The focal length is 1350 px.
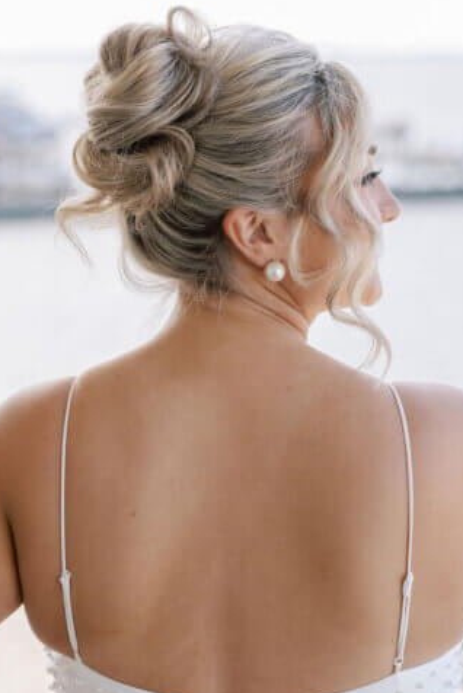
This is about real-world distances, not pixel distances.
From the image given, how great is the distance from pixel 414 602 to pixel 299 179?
0.31 metres

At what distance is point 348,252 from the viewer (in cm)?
103

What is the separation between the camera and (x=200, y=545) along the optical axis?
0.95 m

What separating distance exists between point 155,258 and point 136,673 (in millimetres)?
308

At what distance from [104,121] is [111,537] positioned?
0.31 metres

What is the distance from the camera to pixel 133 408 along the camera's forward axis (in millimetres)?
964

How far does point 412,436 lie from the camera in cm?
94

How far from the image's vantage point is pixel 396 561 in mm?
938

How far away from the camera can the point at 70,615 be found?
1.00 m

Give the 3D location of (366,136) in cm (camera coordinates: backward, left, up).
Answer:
(-100, -10, 16)

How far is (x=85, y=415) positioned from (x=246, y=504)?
0.43 ft

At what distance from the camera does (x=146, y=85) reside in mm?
972

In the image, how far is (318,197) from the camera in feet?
3.25

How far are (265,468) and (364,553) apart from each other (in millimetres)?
88

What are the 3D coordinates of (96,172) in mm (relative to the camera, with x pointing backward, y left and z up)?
(-1041, 105, 136)

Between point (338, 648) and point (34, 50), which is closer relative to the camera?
point (338, 648)

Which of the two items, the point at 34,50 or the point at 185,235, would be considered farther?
the point at 34,50

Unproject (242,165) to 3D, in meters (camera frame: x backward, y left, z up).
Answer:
(-0.97, -0.01, 0.13)

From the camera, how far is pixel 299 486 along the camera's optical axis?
936mm

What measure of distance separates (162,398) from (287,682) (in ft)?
0.72
